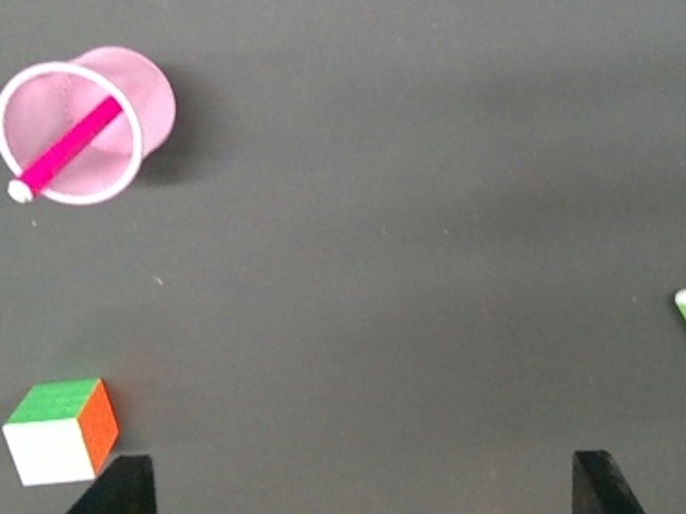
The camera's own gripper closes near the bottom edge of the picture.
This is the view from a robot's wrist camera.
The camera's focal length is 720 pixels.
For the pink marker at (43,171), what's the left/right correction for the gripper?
22.3 cm to the left
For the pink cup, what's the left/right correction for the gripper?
24.0 cm to the left
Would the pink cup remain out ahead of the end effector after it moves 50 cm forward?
no
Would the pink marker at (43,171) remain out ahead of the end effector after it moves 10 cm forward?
yes
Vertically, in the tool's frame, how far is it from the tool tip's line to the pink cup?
12.4 cm up
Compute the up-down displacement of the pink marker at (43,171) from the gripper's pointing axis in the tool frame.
7.4 cm up
